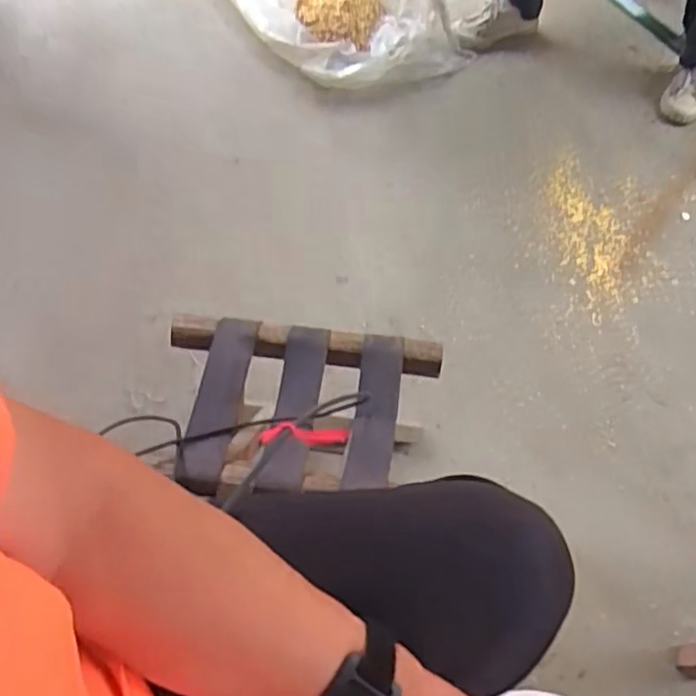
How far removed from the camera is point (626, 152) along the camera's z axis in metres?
1.350

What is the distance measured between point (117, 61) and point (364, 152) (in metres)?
0.515

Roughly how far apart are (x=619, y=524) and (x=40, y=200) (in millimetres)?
1122

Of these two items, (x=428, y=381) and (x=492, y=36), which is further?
(x=492, y=36)

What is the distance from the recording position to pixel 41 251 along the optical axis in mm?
1150

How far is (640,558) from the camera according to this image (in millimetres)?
900

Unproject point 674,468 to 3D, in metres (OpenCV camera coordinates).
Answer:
(0.506, 0.185, 0.962)

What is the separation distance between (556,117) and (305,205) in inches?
24.70

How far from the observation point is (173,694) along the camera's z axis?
34.2 cm

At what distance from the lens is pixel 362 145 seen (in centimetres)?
126.9

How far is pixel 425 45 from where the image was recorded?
4.417ft

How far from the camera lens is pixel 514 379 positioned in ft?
3.414

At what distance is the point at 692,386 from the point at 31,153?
49.93 inches

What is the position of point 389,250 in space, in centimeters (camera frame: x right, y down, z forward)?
(7.8, -17.7, 114.4)

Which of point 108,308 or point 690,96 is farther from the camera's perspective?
point 690,96

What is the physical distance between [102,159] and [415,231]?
61.4cm

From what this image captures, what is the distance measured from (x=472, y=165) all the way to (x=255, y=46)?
1.736 feet

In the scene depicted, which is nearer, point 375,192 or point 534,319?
point 534,319

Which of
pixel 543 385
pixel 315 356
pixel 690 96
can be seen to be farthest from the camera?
pixel 690 96

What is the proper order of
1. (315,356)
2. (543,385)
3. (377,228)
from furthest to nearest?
1. (377,228)
2. (543,385)
3. (315,356)

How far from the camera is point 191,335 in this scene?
0.759m

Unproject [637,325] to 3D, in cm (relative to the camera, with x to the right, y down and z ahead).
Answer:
(51.1, -4.2, 108.5)

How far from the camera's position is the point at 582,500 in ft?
3.108
